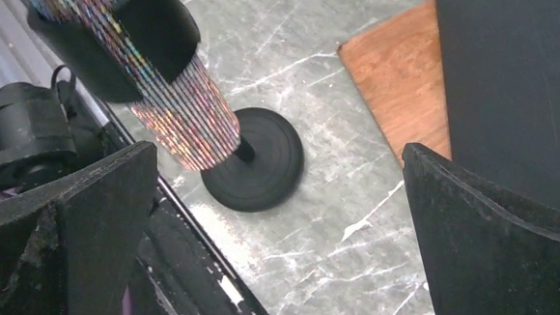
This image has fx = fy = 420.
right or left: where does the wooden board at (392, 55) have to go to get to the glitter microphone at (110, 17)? left
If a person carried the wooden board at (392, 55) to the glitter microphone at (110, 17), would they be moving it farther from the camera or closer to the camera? closer
